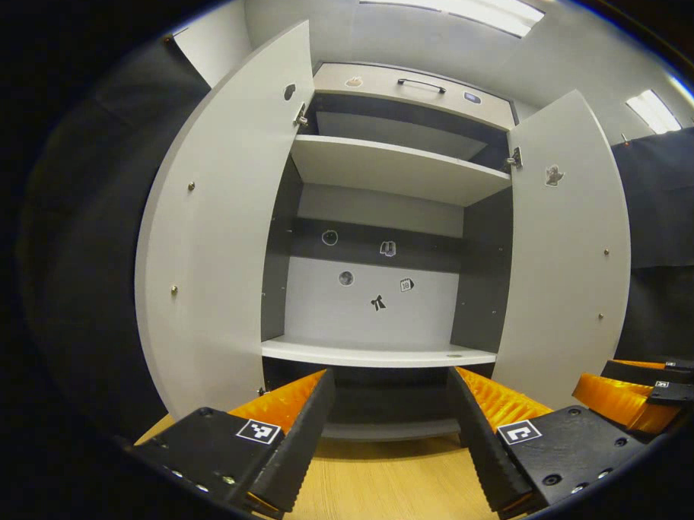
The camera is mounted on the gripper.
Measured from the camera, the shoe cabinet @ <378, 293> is 650 mm away.
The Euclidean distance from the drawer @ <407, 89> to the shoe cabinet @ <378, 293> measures 581 mm.
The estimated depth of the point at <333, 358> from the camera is 367 mm.
